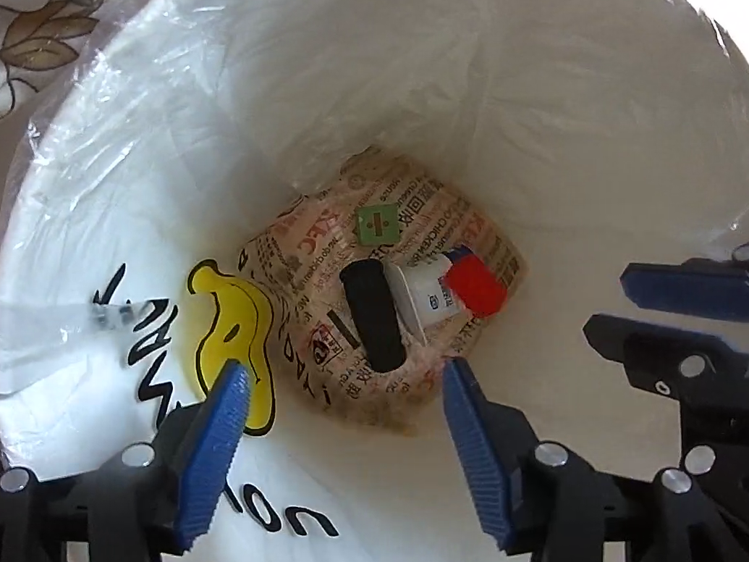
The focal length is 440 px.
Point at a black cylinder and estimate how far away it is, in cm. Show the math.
Location: (373, 314)
Edges: (357, 260), (392, 370)
Size in pixels = √((392 − 357)² + (370 − 260)²) = 115 px
True size ≈ 9.5 cm
Distance = focal length × true size / size in pixels = 440 × 9.5 / 115 = 36.3 cm
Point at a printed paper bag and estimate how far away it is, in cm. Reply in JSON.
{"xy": [418, 214], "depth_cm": 35.5}
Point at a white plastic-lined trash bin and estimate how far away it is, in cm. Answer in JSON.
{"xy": [142, 83], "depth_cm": 8.3}
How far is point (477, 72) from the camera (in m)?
0.170
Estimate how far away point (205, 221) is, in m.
0.170
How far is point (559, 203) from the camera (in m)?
0.241
